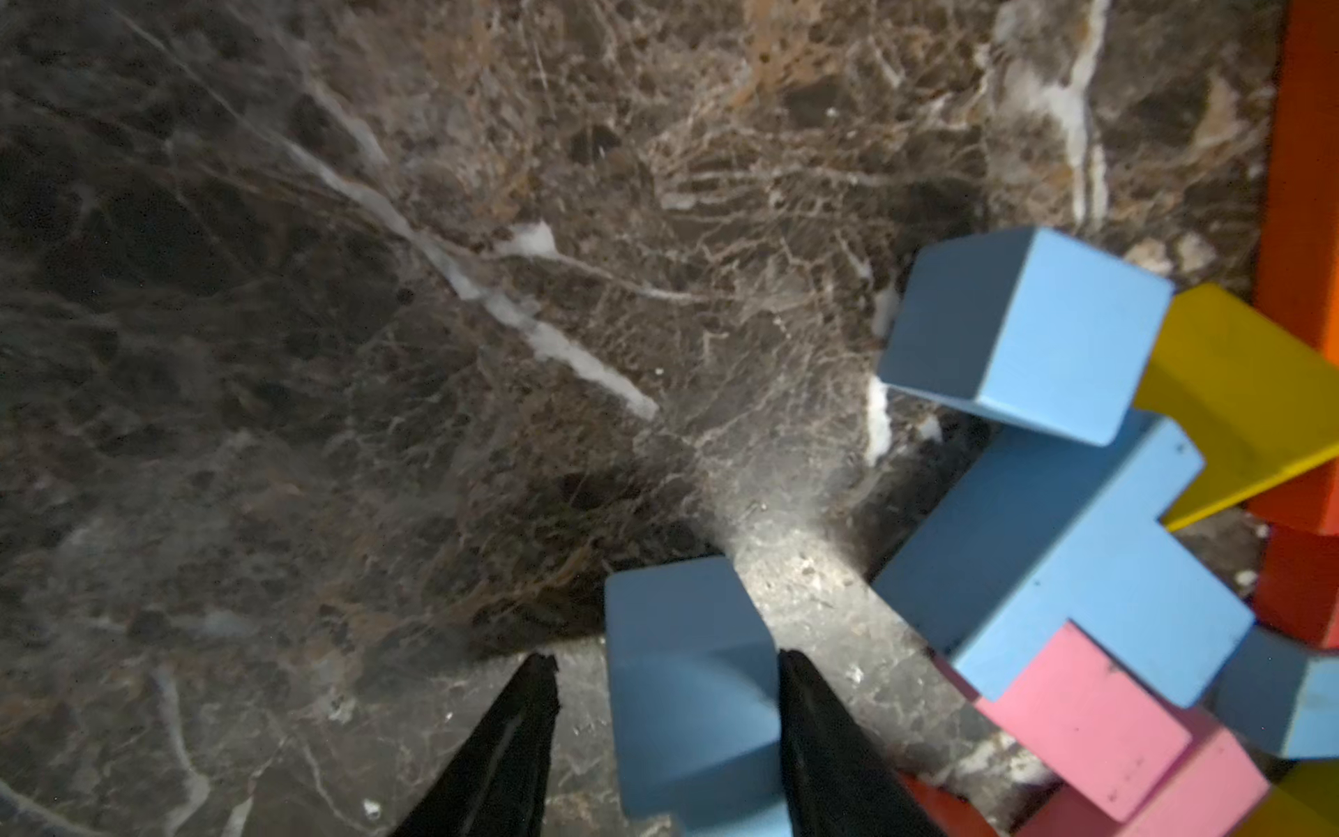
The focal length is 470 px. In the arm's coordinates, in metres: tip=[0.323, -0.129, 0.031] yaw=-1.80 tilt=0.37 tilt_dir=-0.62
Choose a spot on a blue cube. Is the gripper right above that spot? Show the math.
Blue cube: at (687, 695)
Going straight down, the gripper lands at: (657, 671)
Error right in the image: about 0.002 m
Error up in the image: about 0.009 m (measured parallel to the ground, though from here the point appears below the landing spot)
Image right, in the arm's axes = (cos(yaw), sin(yaw)) = (cos(-1.80), sin(-1.80)) = (-0.227, -0.974)
Image up, in the arm's axes = (-sin(yaw), cos(yaw)) = (0.974, -0.227)
Move = error right * image right + error up * image up = 0.002 * (-0.227, -0.974) + 0.009 * (0.974, -0.227) = (0.008, -0.004) m
New position = tip + move = (0.323, -0.129) + (0.008, -0.004) = (0.331, -0.133) m
Length of the move = sqrt(0.008^2 + (-0.004)^2) = 0.009 m
Lined up (within 0.02 m)? 0.009 < 0.02, so yes
